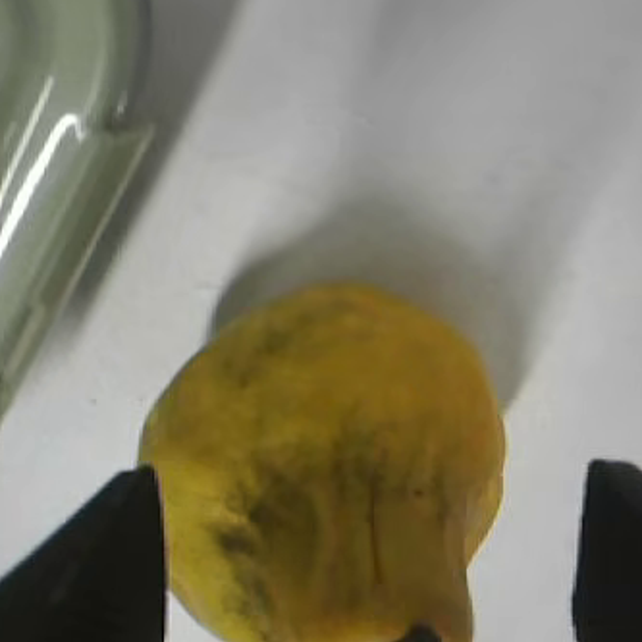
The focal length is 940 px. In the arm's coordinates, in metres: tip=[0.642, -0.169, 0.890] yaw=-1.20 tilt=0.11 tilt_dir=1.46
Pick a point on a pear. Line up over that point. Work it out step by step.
Pear: pixel (328, 484)
Where the gripper would land: (388, 399)
Offset right in the picture ≈ -0.009 m
Offset up in the picture ≈ -0.008 m
Picture right, in the arm's axes = (cos(yaw), sin(yaw)) = (cos(-1.20), sin(-1.20)) = (0.362, -0.932)
Picture up, in the arm's axes = (-sin(yaw), cos(yaw)) = (0.932, 0.362)
Move = offset right * picture right + offset up * picture up = -0.009 * (0.362, -0.932) + (-0.008) * (0.932, 0.362) = (-0.011, 0.005) m
New position = tip + move = (0.642, -0.169) + (-0.011, 0.005) = (0.631, -0.164) m
Distance to move = sqrt((-0.011)^2 + 0.005^2) = 0.012 m
Lined up to begin with (within 0.02 m)? 0.012 < 0.02, so yes
